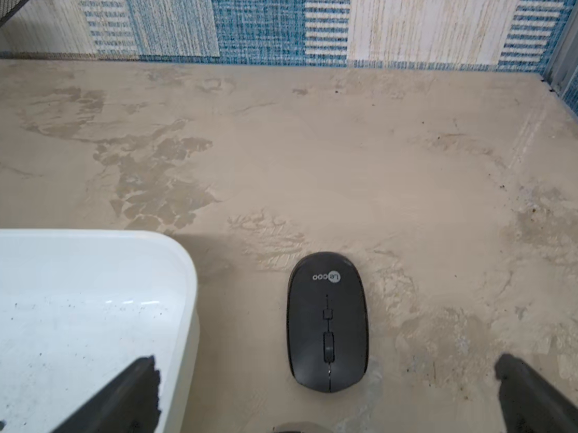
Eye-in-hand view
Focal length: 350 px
1. Any idea how wide the black mouse at (325, 302) is, in mm?
57 millimeters
